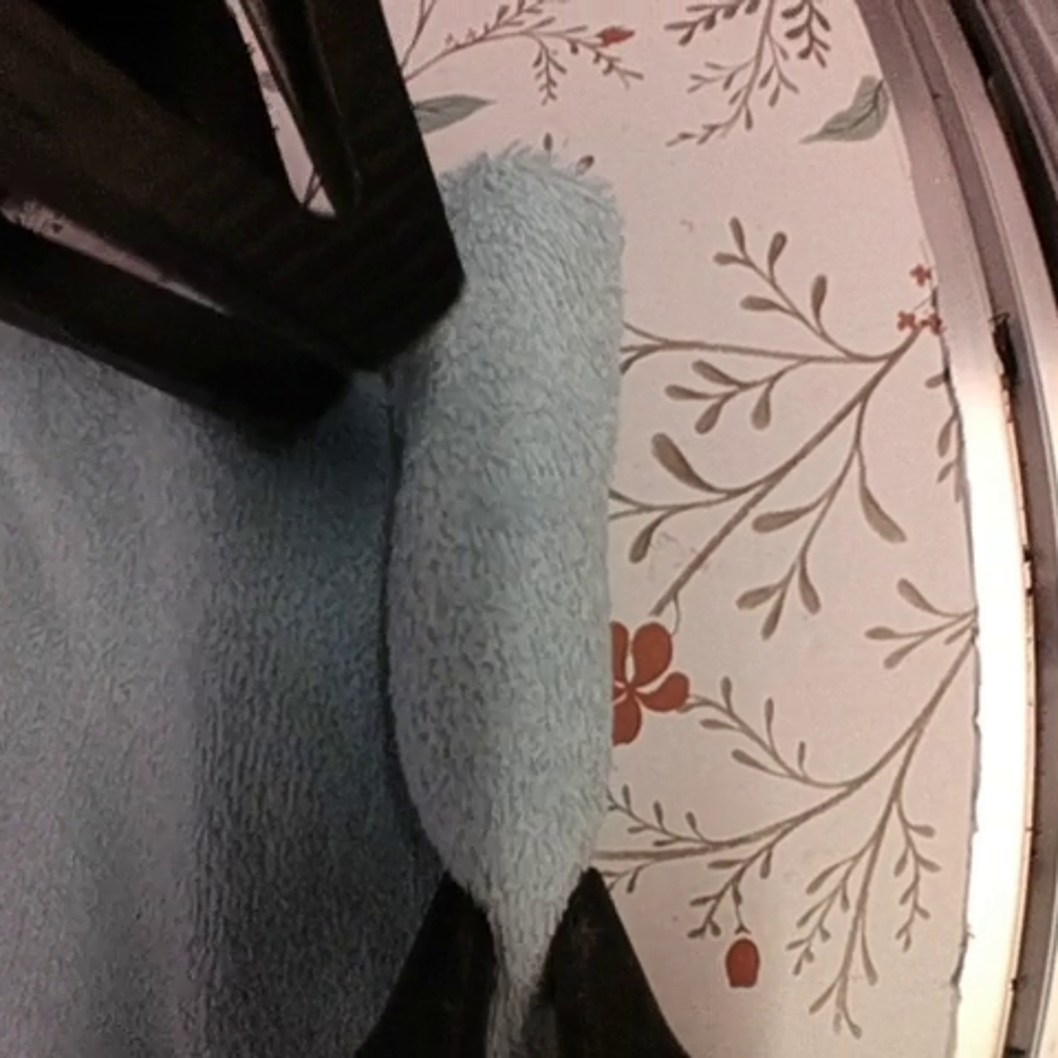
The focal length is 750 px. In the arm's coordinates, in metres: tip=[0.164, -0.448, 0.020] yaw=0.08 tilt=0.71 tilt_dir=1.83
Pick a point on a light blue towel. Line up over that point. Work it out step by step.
Light blue towel: at (186, 732)
Going straight down, the gripper lands at: (522, 898)
Offset right in the picture ≈ -0.055 m
Offset up in the picture ≈ 0.020 m
Picture right, in the arm's axes = (cos(yaw), sin(yaw)) = (cos(0.08), sin(0.08)) = (0.997, 0.080)
Picture up, in the arm's axes = (-sin(yaw), cos(yaw)) = (-0.080, 0.997)
Move = offset right * picture right + offset up * picture up = -0.055 * (0.997, 0.080) + 0.020 * (-0.080, 0.997) = (-0.056, 0.016) m
New position = tip + move = (0.164, -0.448) + (-0.056, 0.016) = (0.108, -0.432) m
Length of the move = sqrt((-0.056)^2 + 0.016^2) = 0.058 m
Lined up already (within 0.02 m)? 0.058 >= 0.02, so no
